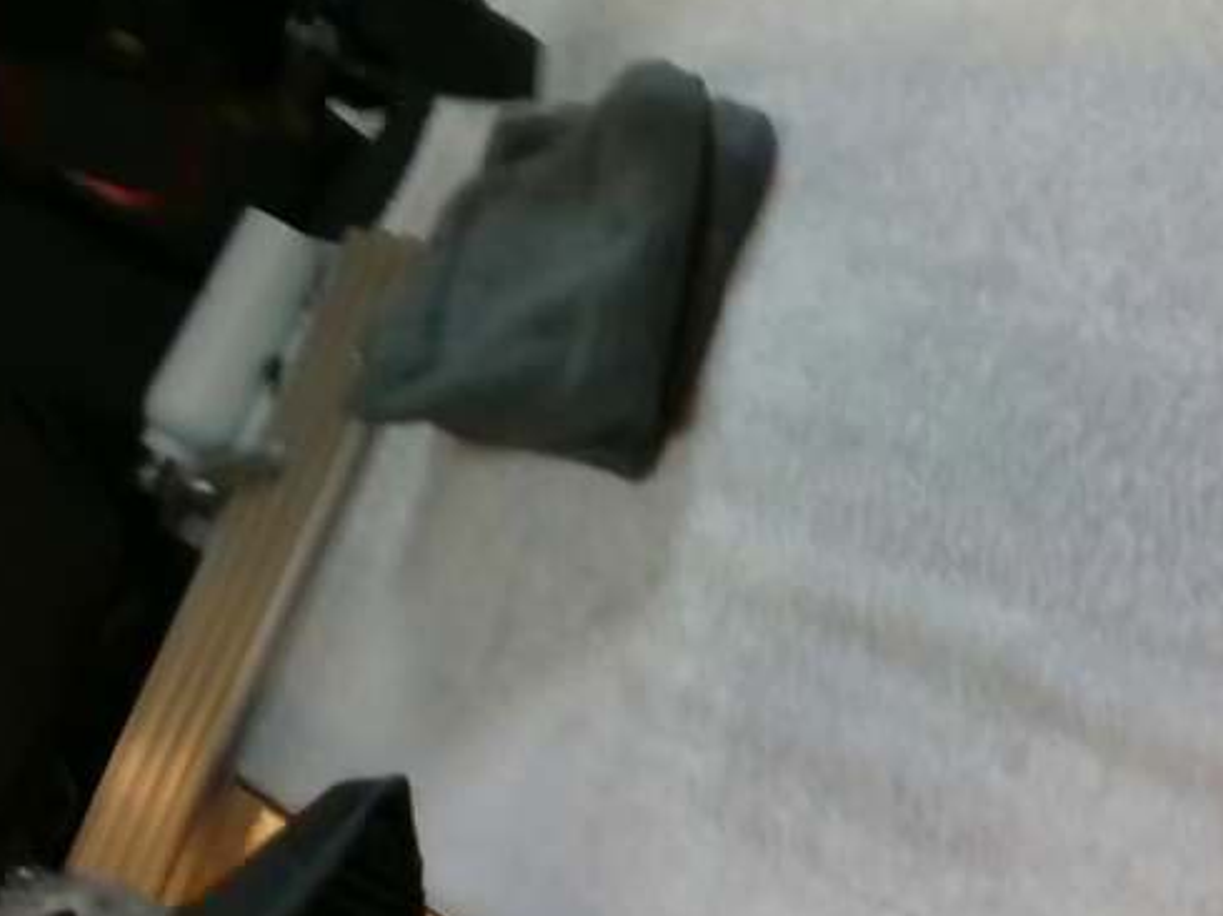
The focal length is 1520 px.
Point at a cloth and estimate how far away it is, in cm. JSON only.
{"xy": [551, 324], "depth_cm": 57.7}
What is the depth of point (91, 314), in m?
1.30
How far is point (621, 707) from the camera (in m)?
0.55
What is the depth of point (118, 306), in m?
1.33
